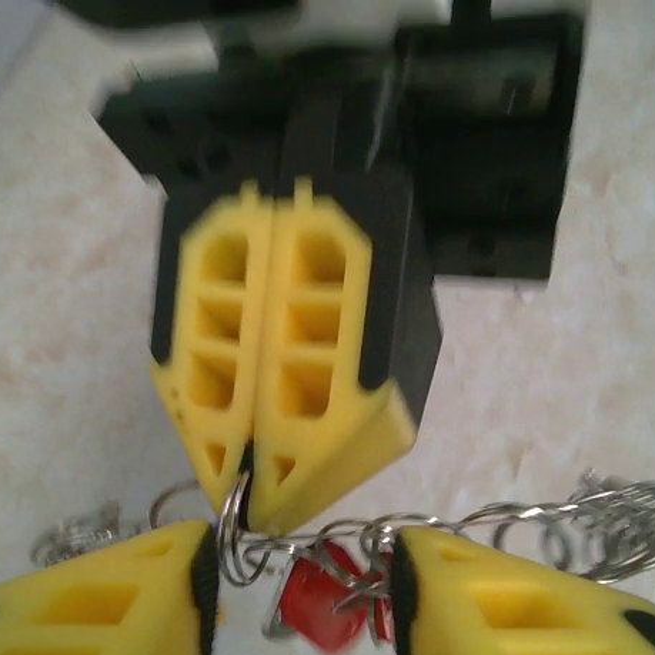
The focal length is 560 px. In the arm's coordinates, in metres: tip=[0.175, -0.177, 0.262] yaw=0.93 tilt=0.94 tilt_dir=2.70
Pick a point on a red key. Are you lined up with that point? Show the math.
Red key: pixel (311, 605)
Spot straight below the gripper: (334, 565)
Offset right in the image: about -0.005 m
Offset up in the image: about -0.007 m
Image right, in the arm's axes = (cos(yaw), sin(yaw)) = (cos(0.93), sin(0.93)) = (0.598, 0.802)
Image up, in the arm's axes = (-sin(yaw), cos(yaw)) = (-0.802, 0.598)
Move = offset right * image right + offset up * image up = -0.005 * (0.598, 0.802) + (-0.007) * (-0.802, 0.598) = (0.003, -0.008) m
Goal = tip + move = (0.175, -0.177) + (0.003, -0.008) = (0.178, -0.185) m
Length of the move = sqrt(0.003^2 + (-0.008)^2) = 0.009 m
Lined up (within 0.02 m)? 0.009 < 0.02, so yes
